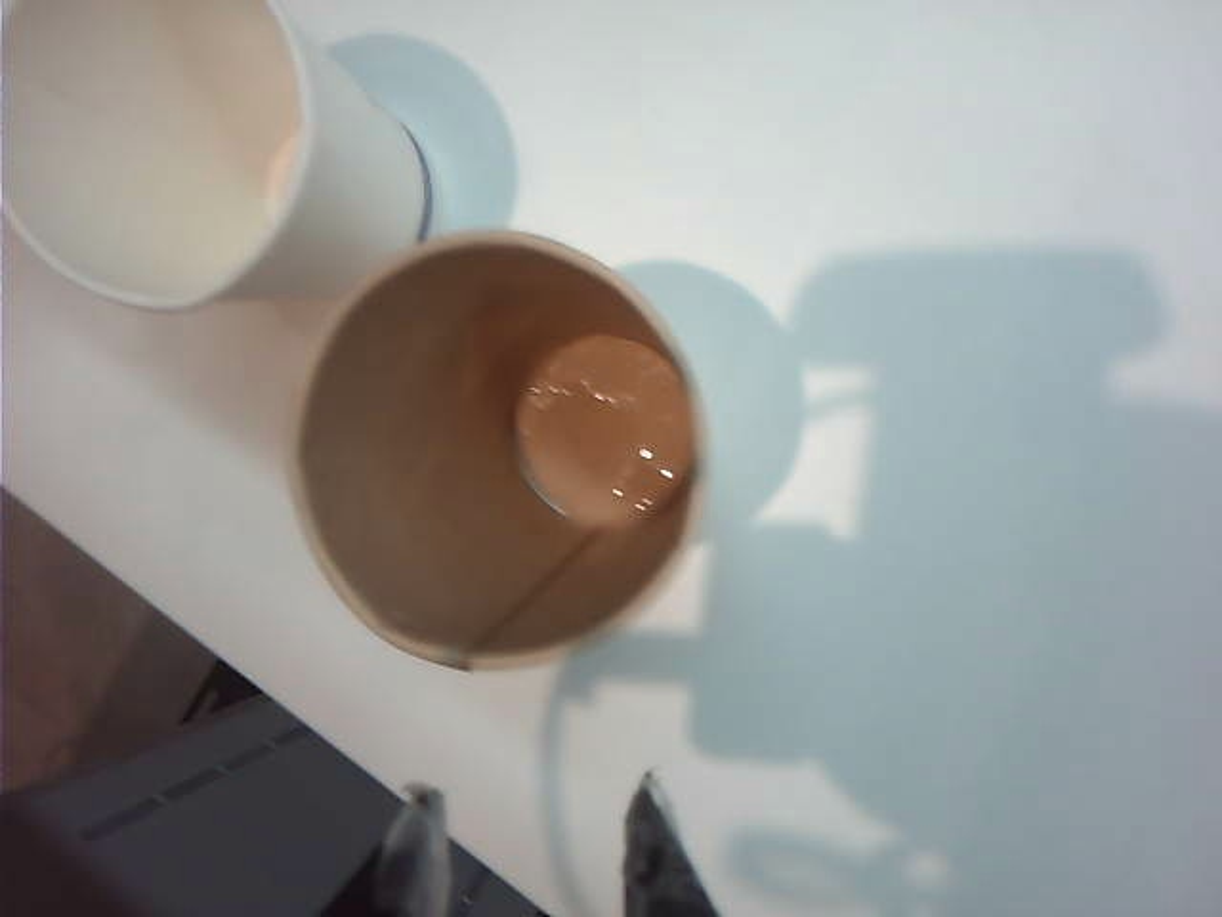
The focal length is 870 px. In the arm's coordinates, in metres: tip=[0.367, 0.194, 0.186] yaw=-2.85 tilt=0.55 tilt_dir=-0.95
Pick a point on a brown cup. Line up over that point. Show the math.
Brown cup: pixel (499, 449)
Going straight down, the gripper lands at: (696, 577)
Error right in the picture ~ -0.052 m
Error up in the picture ~ 0.033 m
Picture right, in the arm's axes = (cos(yaw), sin(yaw)) = (cos(-2.85), sin(-2.85)) = (-0.958, -0.287)
Picture up, in the arm's axes = (-sin(yaw), cos(yaw)) = (0.287, -0.958)
Move = error right * picture right + error up * picture up = -0.052 * (-0.958, -0.287) + 0.033 * (0.287, -0.958) = (0.059, -0.017) m
Target = tip + move = (0.367, 0.194) + (0.059, -0.017) = (0.426, 0.177) m
Length of the move = sqrt(0.059**2 + (-0.017)**2) = 0.061 m
Lined up before the move (within 0.02 m)? 0.061 >= 0.02, so no
